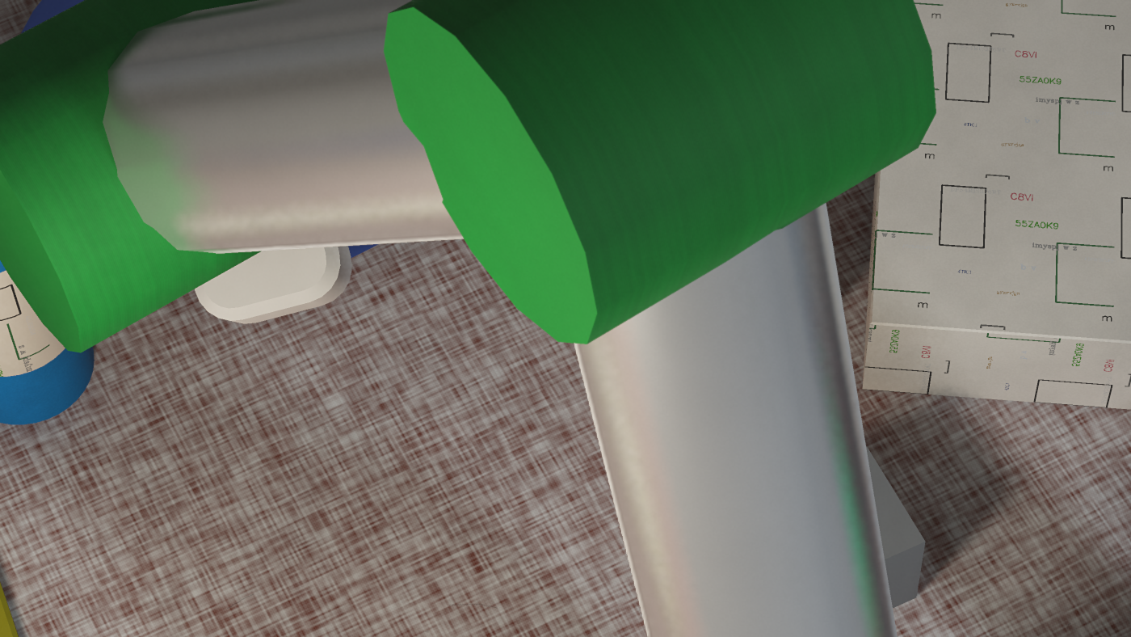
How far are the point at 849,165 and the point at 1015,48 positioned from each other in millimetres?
567

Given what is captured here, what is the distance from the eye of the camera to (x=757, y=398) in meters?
0.858

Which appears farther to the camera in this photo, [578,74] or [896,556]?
[896,556]

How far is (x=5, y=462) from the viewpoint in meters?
1.320

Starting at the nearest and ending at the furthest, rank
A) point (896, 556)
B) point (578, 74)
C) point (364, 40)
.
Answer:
point (578, 74), point (364, 40), point (896, 556)

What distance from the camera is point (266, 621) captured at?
4.191 ft

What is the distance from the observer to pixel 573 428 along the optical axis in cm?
132.3

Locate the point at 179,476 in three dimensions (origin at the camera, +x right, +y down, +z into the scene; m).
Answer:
(-0.164, 0.067, 1.315)

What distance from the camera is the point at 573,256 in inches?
30.72

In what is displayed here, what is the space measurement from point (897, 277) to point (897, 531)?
11.8cm

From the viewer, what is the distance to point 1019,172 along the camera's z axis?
4.342 ft

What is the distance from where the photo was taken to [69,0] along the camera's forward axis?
1434 mm

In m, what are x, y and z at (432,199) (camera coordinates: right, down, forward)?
(-0.037, -0.033, 0.858)

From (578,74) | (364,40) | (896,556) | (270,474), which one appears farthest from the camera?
(270,474)

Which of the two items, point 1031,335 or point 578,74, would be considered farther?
point 1031,335

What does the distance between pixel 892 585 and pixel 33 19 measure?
1.579 ft

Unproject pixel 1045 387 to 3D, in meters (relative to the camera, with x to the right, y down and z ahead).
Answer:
(0.203, 0.029, 1.313)

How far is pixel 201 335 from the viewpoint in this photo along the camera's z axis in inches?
53.25

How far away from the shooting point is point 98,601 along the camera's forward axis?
1.284 m

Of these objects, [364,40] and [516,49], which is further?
[364,40]

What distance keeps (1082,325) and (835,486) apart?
0.407 m

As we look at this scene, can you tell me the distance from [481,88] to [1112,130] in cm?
61.5

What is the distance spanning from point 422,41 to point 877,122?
0.120m
